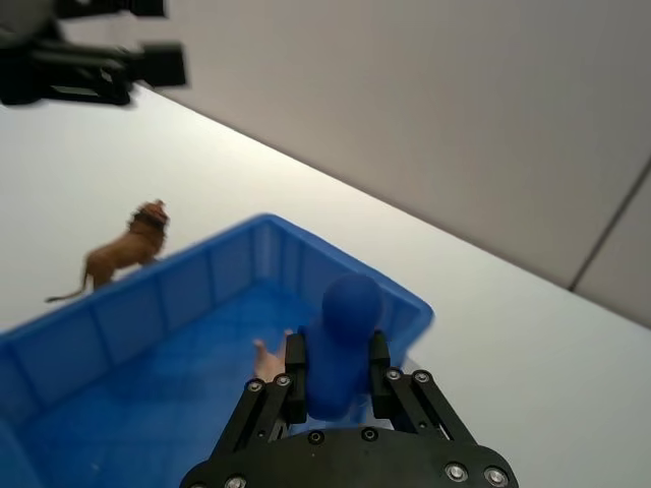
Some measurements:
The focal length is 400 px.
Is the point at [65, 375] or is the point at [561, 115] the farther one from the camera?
The point at [561, 115] is farther.

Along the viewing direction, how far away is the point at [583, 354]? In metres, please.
Estimated at 0.370m.

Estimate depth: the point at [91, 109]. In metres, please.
0.683m, roughly.

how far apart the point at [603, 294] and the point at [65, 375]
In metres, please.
Straight line: 0.505m.

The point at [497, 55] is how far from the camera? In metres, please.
About 0.406m from the camera.

